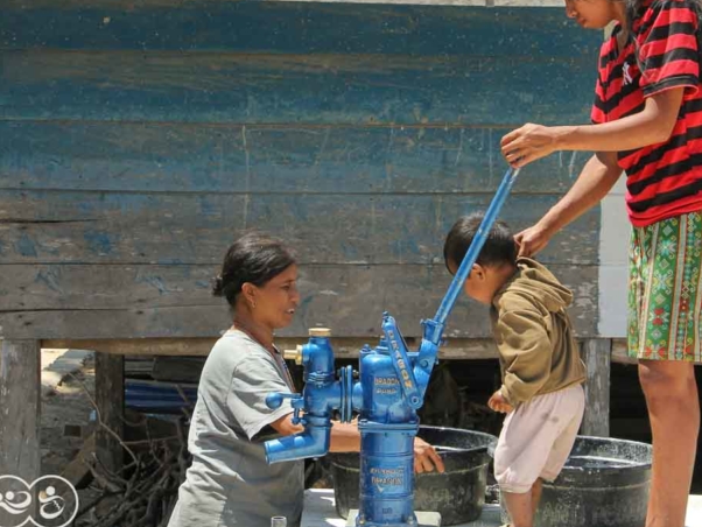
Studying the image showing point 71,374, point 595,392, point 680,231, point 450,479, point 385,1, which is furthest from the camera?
point 71,374

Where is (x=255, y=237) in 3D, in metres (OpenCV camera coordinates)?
(-0.27, -0.08, 3.28)

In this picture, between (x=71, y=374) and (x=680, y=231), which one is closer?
(x=680, y=231)

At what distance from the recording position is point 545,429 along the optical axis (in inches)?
121

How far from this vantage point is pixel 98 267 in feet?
17.7

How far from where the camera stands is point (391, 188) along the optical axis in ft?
17.7

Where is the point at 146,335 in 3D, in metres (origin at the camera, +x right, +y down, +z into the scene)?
(-0.97, 0.34, 5.43)

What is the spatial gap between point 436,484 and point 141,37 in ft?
9.01

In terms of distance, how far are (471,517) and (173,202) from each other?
94.3 inches

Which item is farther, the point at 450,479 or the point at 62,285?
the point at 62,285

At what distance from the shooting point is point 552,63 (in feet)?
17.6

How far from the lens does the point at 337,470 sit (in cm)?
363

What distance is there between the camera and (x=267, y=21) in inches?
207

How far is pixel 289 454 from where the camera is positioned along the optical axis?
8.94 ft

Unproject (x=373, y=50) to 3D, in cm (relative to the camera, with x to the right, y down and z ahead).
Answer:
(11, -99, 530)

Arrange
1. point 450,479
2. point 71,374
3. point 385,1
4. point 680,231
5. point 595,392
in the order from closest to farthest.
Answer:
point 680,231, point 450,479, point 385,1, point 595,392, point 71,374

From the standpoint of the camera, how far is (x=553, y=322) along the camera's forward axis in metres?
3.10

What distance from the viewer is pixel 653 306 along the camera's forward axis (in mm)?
2897

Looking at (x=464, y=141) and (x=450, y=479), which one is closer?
(x=450, y=479)

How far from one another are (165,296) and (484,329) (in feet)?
5.06

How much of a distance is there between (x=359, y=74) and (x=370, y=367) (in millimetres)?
2888

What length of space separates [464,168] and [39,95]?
2004 mm

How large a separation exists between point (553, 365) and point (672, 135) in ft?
2.25
